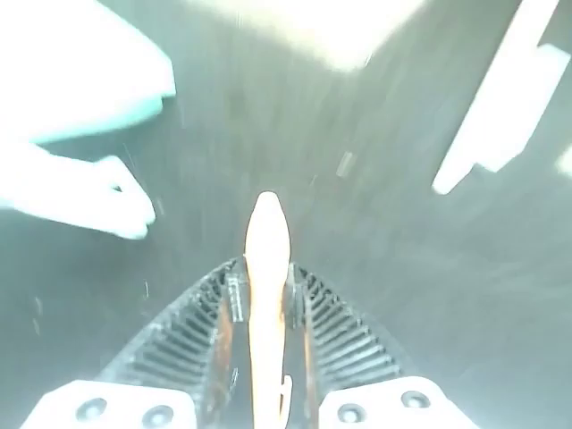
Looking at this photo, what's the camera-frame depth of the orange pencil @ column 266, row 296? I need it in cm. 13.3 centimetres from the camera.
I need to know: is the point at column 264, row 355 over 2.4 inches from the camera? yes
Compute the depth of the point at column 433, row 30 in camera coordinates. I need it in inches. It's about 8.3 inches away.
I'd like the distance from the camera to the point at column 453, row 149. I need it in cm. Roughly 22.4 centimetres.
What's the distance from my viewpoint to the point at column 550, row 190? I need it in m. 0.230 metres from the camera.
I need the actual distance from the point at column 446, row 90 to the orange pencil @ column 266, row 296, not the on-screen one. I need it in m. Roughly 0.157 metres.
